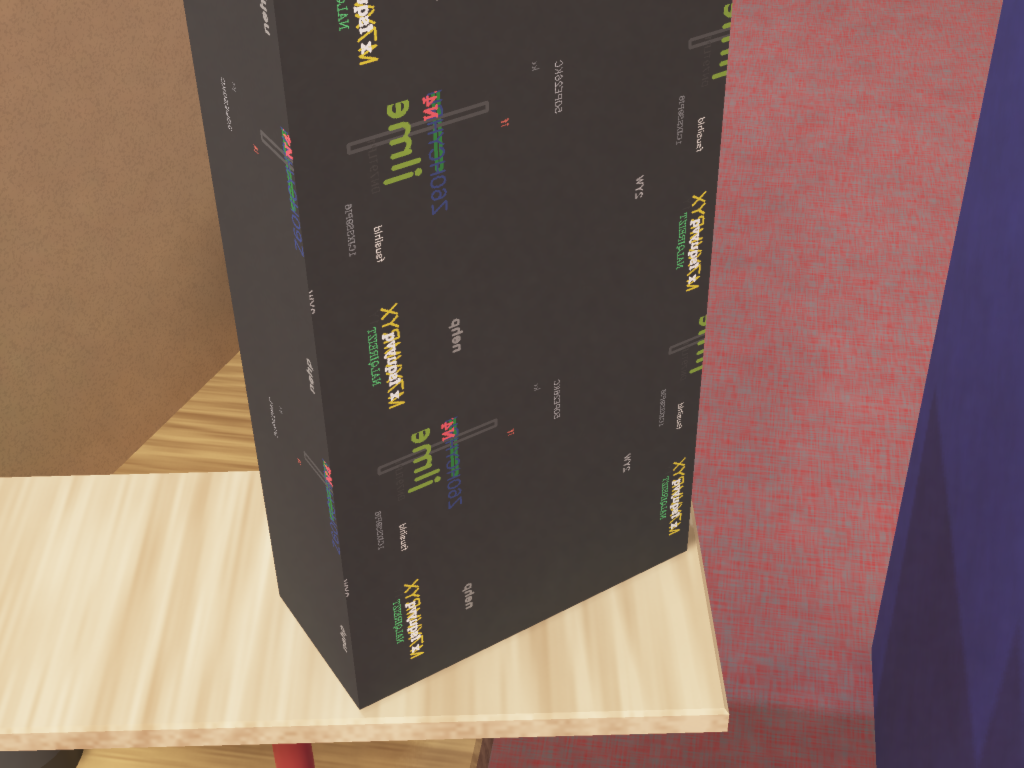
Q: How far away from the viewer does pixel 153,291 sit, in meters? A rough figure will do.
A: Roughly 0.63 m.
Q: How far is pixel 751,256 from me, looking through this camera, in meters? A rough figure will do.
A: Close to 2.09 m.
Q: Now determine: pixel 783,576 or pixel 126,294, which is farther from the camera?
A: pixel 783,576
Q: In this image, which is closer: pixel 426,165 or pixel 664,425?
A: The closer one is pixel 426,165.
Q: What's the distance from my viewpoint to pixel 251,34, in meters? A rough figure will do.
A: 0.24 m.
